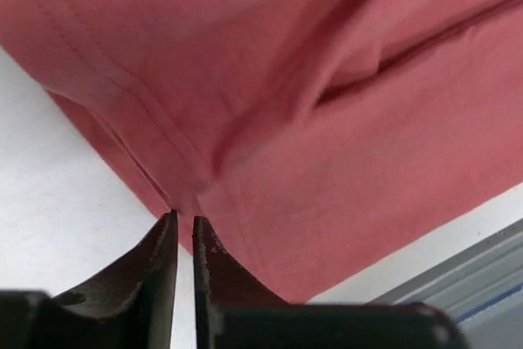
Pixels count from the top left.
Is the gripper pointing at the red cloth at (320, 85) tightly enough, meaning within 0.03 m?
no
Tool tip moves 0.06 m along its heading. Still short of the red cloth afterwards?
no
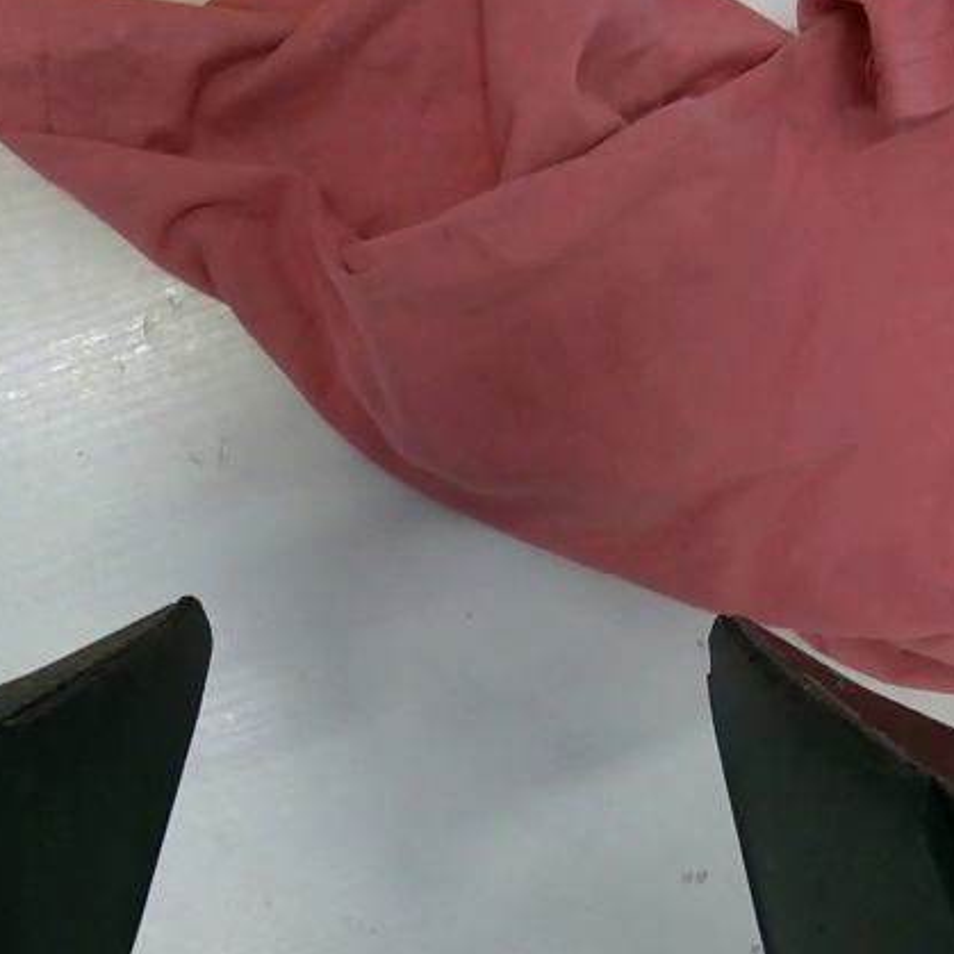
Tool tip moves 0.33 m along its heading. Still short of the red cloth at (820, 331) afterwards?
no
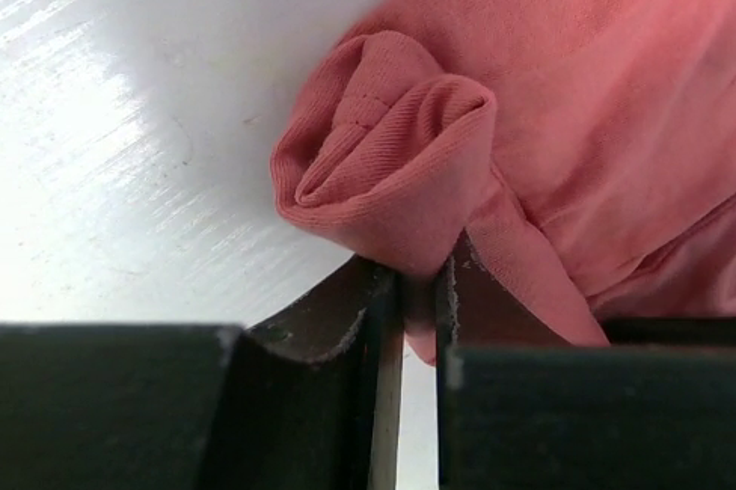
Tool tip moves 0.016 m along its heading. Still short of the cloth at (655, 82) afterwards?
yes
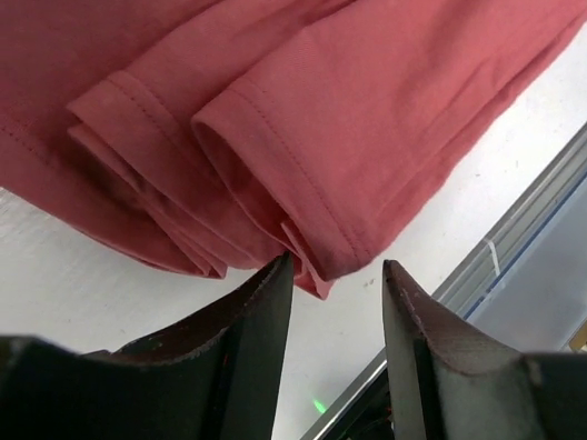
Tool tip moves 0.06 m along its heading. Still short of the red cloth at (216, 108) afterwards?
no
